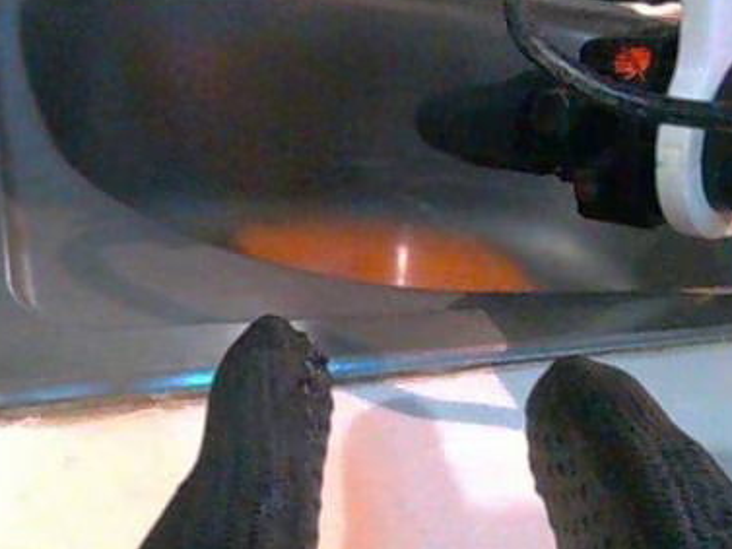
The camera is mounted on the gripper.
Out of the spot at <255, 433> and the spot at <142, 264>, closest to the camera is the spot at <255, 433>.
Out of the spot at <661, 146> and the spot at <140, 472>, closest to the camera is the spot at <140, 472>.
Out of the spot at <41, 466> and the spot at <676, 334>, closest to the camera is the spot at <41, 466>.
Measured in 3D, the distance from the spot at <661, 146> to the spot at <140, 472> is 16 centimetres.
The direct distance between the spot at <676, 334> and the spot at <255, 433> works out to 17 centimetres.
